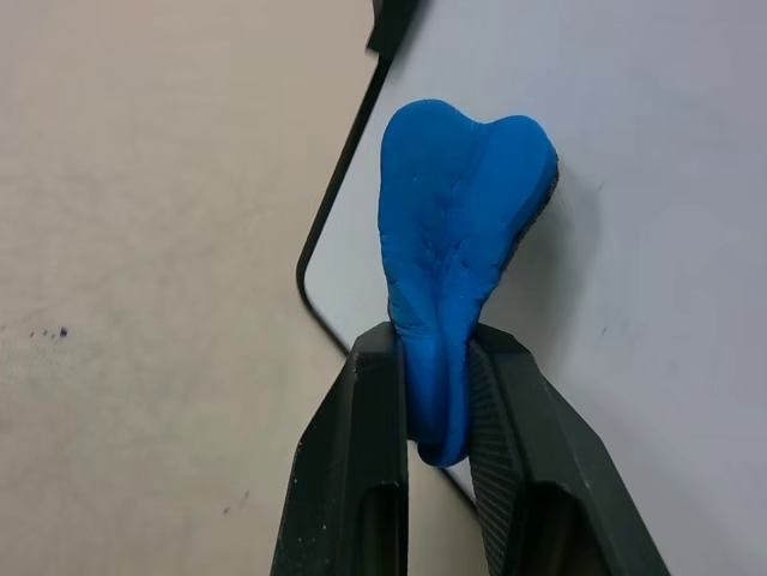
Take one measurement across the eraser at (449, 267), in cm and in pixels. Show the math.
Actual size ≈ 6.8 cm
Edges: (417, 443), (477, 121)
Size in pixels = √((477 - 417)² + (443 - 121)²) = 328 px
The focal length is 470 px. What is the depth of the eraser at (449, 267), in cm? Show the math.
Depth = focal length × actual size / size in pixels = 470 × 6.8 / 328 = 9.7 cm
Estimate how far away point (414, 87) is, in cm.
12.9
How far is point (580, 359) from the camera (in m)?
0.10
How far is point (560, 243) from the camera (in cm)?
10.5
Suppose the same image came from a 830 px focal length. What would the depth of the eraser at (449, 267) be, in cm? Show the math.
Depth = focal length × actual size / size in pixels = 830 × 6.8 / 328 = 17.2 cm
